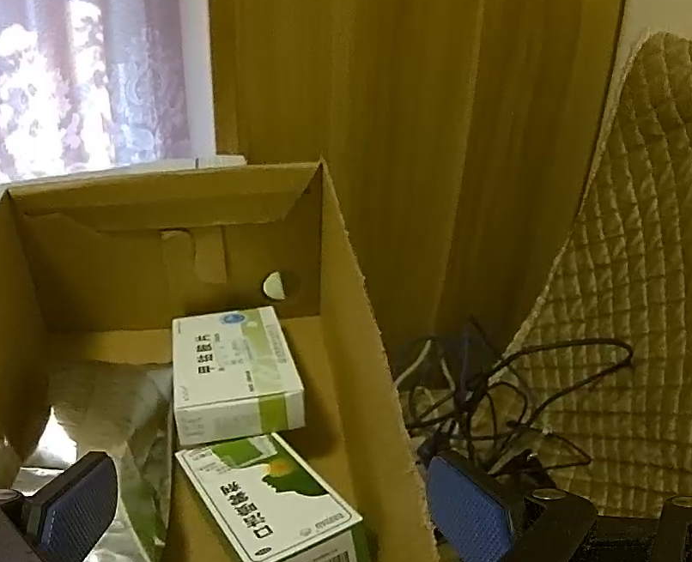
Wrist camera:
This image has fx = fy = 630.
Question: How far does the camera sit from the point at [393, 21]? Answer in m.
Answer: about 0.644 m

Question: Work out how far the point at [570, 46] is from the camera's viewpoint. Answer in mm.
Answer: about 717 mm

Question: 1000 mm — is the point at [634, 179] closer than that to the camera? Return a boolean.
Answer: true

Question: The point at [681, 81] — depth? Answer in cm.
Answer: about 56.9 cm

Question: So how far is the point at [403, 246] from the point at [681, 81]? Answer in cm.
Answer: about 40.9 cm

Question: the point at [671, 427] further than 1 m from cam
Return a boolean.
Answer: false

